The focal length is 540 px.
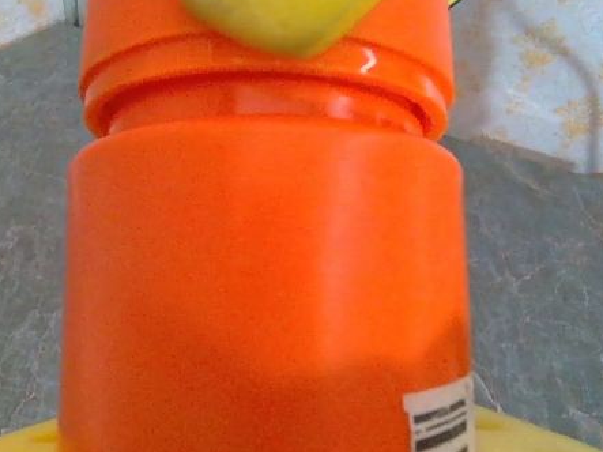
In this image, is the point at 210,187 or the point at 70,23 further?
the point at 70,23

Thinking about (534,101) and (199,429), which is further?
(534,101)

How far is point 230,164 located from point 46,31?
0.698 metres

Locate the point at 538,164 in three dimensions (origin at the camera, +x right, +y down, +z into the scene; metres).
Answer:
(0.250, -0.066, 0.583)

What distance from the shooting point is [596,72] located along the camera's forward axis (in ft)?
1.901

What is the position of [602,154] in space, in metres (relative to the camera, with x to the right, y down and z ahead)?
(0.340, -0.081, 0.627)

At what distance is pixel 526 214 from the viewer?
0.504 m

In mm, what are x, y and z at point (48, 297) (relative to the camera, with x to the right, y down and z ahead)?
(-163, 46, 334)

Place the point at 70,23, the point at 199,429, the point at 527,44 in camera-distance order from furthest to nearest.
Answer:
the point at 70,23
the point at 527,44
the point at 199,429

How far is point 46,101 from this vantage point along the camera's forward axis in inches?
20.17

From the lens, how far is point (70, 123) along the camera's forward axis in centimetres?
49.0

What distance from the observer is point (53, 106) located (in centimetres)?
50.6

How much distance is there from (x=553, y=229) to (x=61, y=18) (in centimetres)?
62.8

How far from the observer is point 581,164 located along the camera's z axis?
639mm

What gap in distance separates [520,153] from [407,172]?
648 millimetres

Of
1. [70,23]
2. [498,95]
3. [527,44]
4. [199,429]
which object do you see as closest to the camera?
[199,429]

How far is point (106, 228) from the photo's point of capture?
0.174ft

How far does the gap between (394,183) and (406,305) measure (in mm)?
12

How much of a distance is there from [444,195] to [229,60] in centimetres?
2.8

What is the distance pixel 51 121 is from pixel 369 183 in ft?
1.660

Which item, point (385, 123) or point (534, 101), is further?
point (534, 101)

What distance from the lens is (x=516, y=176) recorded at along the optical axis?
55.4cm

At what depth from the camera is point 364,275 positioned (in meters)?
0.050
